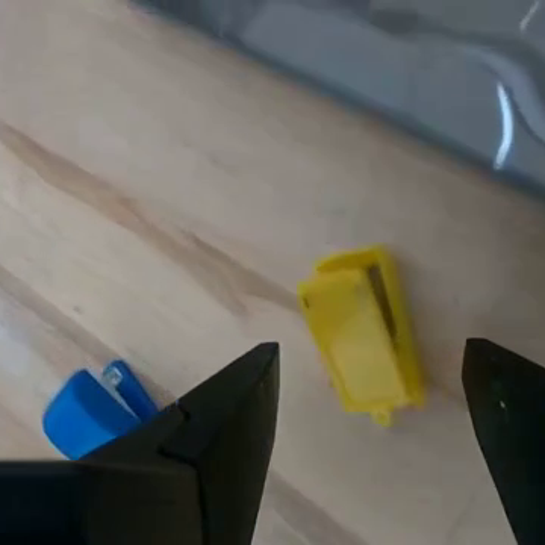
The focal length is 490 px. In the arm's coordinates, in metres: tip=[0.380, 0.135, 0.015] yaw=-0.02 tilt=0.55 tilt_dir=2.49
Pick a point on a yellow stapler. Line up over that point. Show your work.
Yellow stapler: at (364, 329)
Where the gripper would land: (370, 359)
Gap right in the picture ≈ 0.001 m
Gap up in the picture ≈ 0.007 m
Picture right, in the arm's axes = (cos(yaw), sin(yaw)) = (cos(-0.02), sin(-0.02)) = (1.000, -0.020)
Picture up, in the arm's axes = (-sin(yaw), cos(yaw)) = (0.020, 1.000)
Move = gap right × picture right + gap up × picture up = 0.001 × (1.000, -0.020) + 0.007 × (0.020, 1.000) = (0.001, 0.007) m
Target = tip + move = (0.380, 0.135) + (0.001, 0.007) = (0.381, 0.142) m
Length of the move = √(0.001² + 0.007²) = 0.007 m
Lined up already (within 0.02 m)? 0.007 < 0.02, so yes
